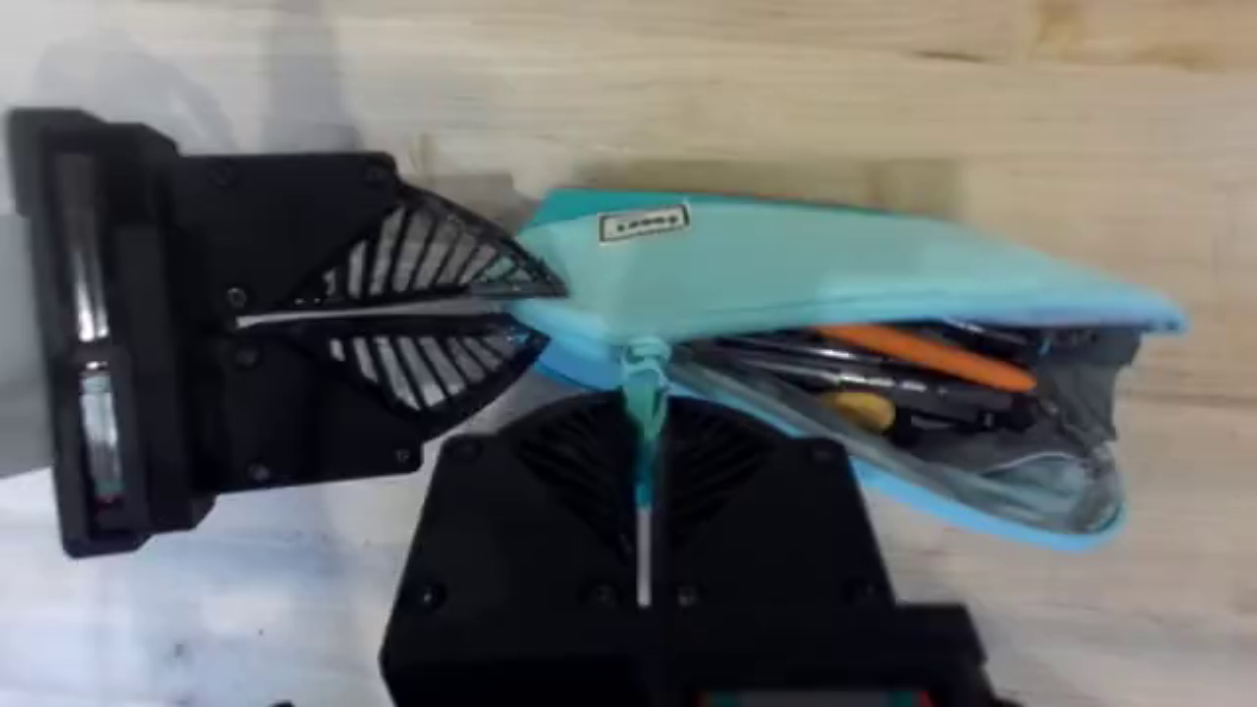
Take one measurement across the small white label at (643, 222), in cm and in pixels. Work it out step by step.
Actual span: about 2.9 cm
Endpoints: (600, 230), (689, 215)
Apparent span = sqrt((689 - 600)^2 + (230 - 215)^2) = 90 px
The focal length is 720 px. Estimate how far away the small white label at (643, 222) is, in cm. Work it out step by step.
Distance = focal length * actual span / apparent span = 720 * 2.9 / 90 = 23.2 cm
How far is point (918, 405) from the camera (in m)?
0.275
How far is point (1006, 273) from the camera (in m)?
0.217
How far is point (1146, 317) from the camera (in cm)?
23.2
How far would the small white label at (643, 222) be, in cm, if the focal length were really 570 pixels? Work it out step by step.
Distance = focal length * actual span / apparent span = 570 * 2.9 / 90 = 18.4 cm
